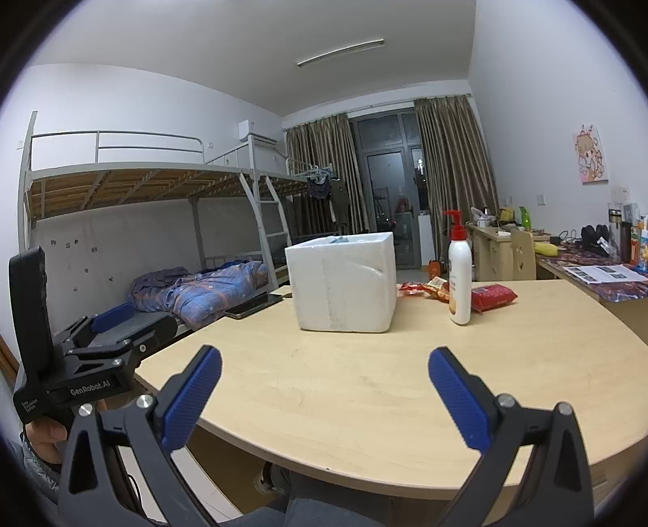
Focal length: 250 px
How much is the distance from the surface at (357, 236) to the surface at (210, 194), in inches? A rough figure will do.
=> 99in
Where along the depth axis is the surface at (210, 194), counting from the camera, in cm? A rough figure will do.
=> 254cm
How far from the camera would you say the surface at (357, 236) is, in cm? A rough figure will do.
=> 55cm
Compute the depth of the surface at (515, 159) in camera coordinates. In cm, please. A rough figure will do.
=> 185cm
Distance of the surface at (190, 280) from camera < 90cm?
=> nope
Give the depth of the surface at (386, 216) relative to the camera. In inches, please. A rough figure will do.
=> 152in
